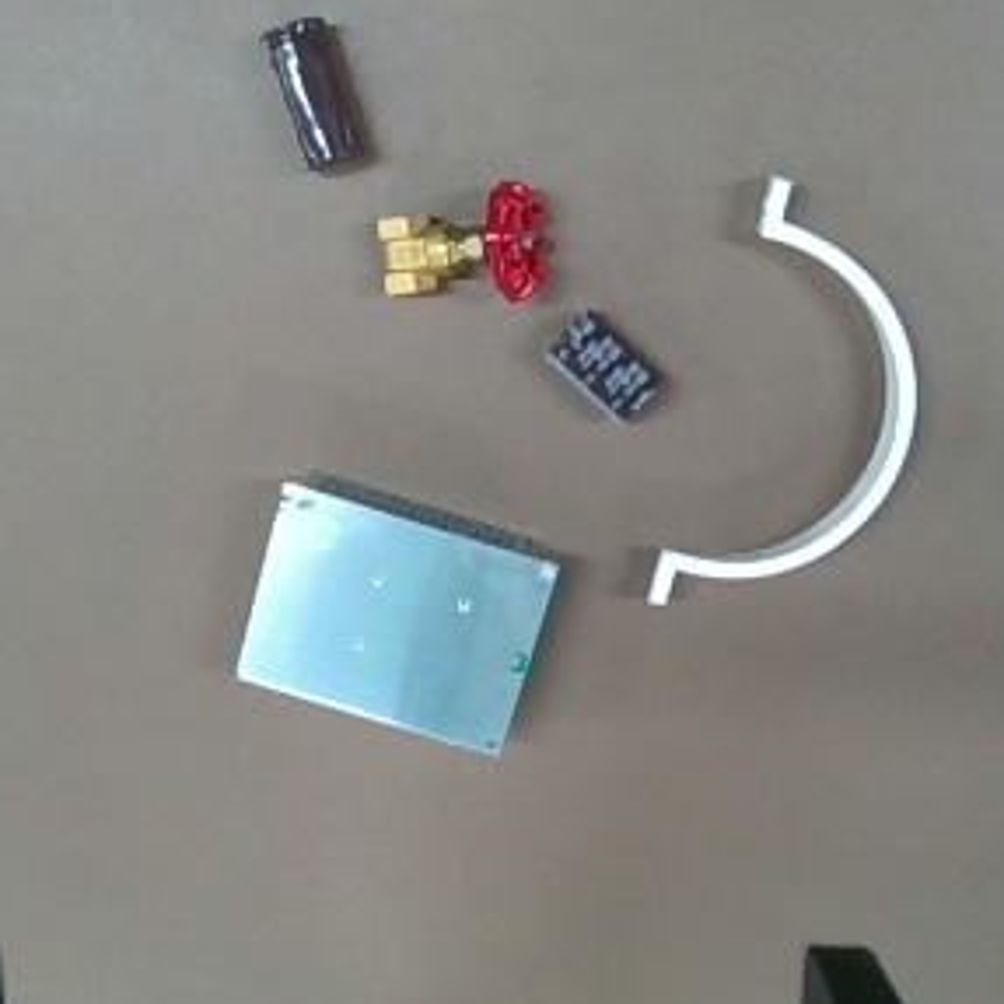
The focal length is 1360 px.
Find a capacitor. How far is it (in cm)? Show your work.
Pixel: (313, 103)
Endpoints: (294, 19), (345, 172)
Size in pixels = sqrt((345 - 294)^2 + (172 - 19)^2) = 161 px
Physical size: about 6.7 cm
Depth = focal length * physical size / size in pixels = 1360 * 6.7 / 161 = 56.6 cm
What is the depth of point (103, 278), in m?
0.64
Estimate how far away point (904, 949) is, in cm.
68.0
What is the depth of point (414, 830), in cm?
68.7
